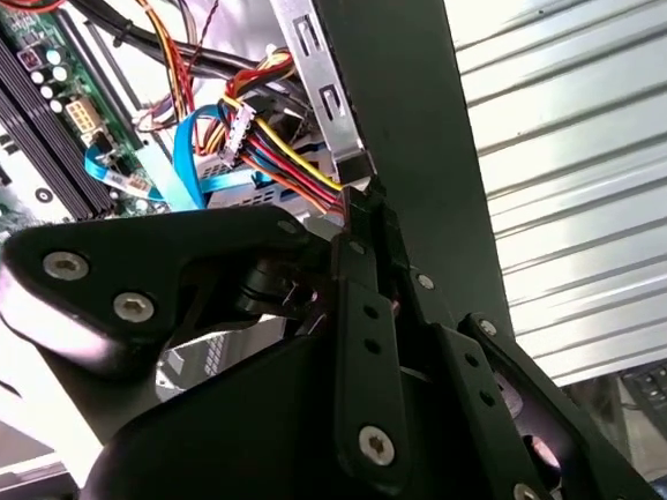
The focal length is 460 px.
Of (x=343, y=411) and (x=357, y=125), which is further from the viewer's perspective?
(x=357, y=125)

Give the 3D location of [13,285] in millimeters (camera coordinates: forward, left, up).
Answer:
(66, 47, -5)

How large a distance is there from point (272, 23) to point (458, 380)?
0.267 m

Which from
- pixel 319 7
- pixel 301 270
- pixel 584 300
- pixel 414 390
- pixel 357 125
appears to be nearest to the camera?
pixel 414 390

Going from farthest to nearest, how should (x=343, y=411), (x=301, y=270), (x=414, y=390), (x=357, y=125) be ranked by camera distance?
(x=357, y=125) > (x=301, y=270) > (x=414, y=390) > (x=343, y=411)

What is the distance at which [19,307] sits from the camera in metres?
0.067

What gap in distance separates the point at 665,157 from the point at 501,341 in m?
0.337

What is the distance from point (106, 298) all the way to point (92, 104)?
0.273 m

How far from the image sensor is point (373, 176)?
6.52 inches

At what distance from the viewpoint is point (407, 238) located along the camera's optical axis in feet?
0.584

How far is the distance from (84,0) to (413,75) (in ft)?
0.560

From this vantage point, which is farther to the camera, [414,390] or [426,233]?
[426,233]

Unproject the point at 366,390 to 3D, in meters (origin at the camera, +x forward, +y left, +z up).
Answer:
(0.073, -0.005, -0.023)

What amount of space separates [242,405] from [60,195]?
1.032ft

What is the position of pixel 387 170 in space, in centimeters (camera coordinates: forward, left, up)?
(16.3, -1.9, 2.8)

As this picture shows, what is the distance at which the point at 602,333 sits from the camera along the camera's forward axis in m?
0.451

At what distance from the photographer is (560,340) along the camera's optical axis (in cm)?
45.3

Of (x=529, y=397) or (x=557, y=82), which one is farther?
(x=557, y=82)

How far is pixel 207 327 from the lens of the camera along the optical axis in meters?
0.108

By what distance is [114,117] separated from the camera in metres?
0.302

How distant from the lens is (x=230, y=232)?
101 mm

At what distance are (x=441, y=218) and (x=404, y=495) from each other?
0.121m

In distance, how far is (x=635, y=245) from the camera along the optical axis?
39.9 cm
